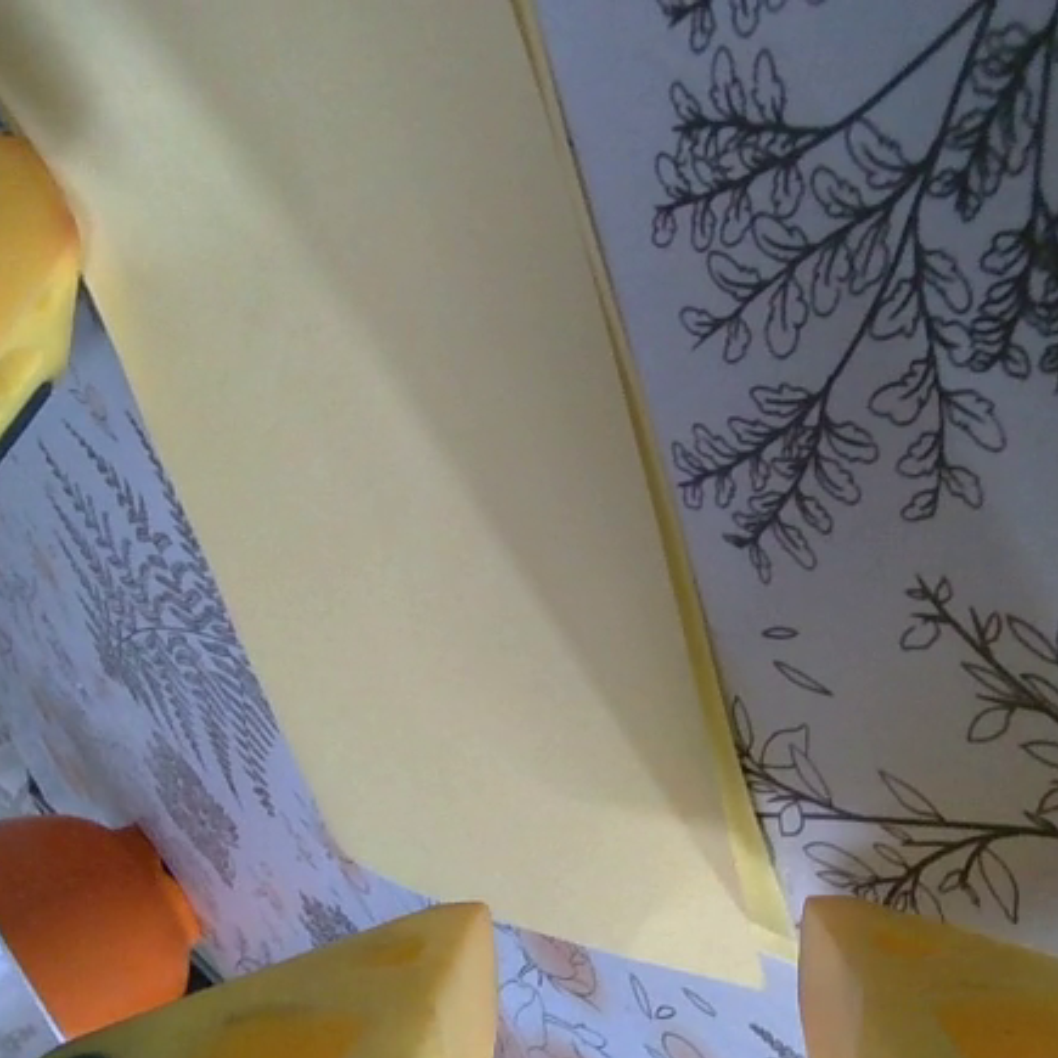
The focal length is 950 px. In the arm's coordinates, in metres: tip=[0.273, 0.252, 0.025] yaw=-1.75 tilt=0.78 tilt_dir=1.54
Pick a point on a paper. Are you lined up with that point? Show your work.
Paper: at (363, 463)
Going straight down, the gripper lands at: (733, 869)
Offset right in the image ≈ -0.056 m
Offset up in the image ≈ 0.033 m
Image right, in the arm's axes = (cos(yaw), sin(yaw)) = (cos(-1.75), sin(-1.75)) = (-0.178, -0.984)
Image up, in the arm's axes = (-sin(yaw), cos(yaw)) = (0.984, -0.178)
Move = offset right · image right + offset up · image up = -0.056 · (-0.178, -0.984) + 0.033 · (0.984, -0.178) = (0.042, 0.049) m
Target = tip + move = (0.273, 0.252) + (0.042, 0.049) = (0.315, 0.301) m
Length of the move = √(0.042² + 0.049²) = 0.065 m
Lined up (within 0.02 m)? 0.065 ≥ 0.02, so no
